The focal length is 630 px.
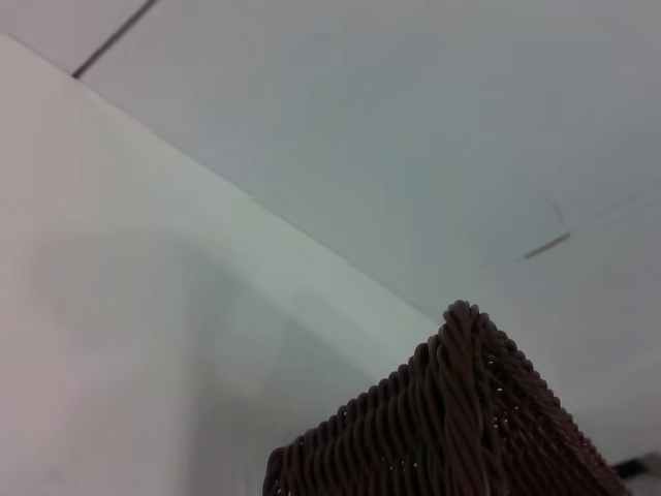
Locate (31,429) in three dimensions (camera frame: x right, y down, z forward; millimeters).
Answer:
(-111, 68, 242)

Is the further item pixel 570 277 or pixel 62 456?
pixel 570 277

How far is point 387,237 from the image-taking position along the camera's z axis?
19.41 inches

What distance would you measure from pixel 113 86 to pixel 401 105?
0.564 ft

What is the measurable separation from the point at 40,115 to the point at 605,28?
0.32 metres

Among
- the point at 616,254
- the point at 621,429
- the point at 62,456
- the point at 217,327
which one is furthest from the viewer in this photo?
the point at 621,429

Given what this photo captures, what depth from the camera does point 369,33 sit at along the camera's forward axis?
0.35 m

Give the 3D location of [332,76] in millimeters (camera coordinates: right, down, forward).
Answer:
(5, -103, 372)

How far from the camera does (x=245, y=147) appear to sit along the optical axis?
1.341 ft

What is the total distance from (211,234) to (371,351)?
0.16 metres

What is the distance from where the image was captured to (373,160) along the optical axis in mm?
429

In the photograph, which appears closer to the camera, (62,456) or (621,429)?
(62,456)

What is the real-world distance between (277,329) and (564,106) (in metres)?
0.23

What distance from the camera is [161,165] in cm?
38.5

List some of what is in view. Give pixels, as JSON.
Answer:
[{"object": "basket", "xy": [465, 414]}]

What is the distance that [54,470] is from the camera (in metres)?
0.24

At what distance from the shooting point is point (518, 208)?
1.587 feet

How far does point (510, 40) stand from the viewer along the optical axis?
1.199ft
